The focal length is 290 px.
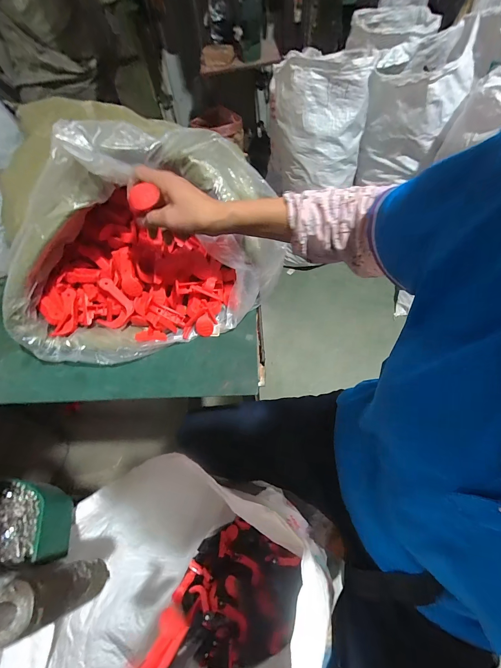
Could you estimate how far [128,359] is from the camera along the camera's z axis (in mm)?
492

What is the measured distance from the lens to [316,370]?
53.18 inches

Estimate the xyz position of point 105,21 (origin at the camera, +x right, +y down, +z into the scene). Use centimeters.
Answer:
(-50.3, -108.7, 109.7)

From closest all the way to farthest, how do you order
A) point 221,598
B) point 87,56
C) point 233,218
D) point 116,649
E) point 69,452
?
point 233,218 < point 116,649 < point 221,598 < point 69,452 < point 87,56

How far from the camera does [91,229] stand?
51.6 cm

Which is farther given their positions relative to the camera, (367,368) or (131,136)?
(367,368)

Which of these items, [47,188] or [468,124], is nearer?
[47,188]

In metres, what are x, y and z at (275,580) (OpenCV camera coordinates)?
(0.064, 0.596, 0.662)

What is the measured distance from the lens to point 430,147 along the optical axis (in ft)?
4.058

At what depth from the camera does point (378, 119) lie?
50.96 inches

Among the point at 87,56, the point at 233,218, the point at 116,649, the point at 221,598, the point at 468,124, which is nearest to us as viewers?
the point at 233,218

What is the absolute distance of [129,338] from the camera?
1.636ft

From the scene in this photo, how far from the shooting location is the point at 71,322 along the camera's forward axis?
495 mm

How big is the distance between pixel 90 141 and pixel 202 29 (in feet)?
3.771

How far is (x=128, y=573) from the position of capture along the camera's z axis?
1.756 feet

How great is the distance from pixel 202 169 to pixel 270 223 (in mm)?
151

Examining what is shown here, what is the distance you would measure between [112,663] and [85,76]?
6.180 feet

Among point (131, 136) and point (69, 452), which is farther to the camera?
point (69, 452)

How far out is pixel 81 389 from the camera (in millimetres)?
475

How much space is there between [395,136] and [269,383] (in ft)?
4.021

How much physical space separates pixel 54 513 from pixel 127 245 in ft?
1.303

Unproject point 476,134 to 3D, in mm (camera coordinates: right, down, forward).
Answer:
(722, -630, 913)

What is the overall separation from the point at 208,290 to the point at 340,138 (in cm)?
114.5
